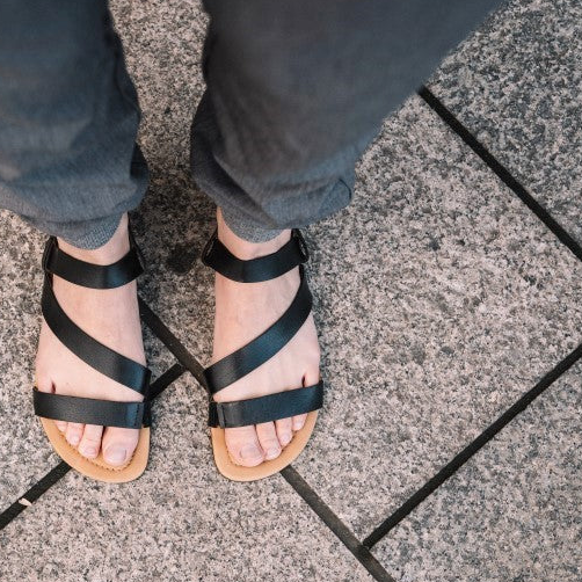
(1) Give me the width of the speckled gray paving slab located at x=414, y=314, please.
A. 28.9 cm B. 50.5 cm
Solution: A.
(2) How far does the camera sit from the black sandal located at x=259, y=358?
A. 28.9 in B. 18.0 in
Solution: A.
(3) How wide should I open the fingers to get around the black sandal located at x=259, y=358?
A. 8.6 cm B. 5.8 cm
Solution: A.
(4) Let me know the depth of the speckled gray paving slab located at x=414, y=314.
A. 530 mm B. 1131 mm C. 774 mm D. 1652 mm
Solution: C.
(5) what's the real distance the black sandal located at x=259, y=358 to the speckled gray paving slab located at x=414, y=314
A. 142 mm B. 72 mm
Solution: A.
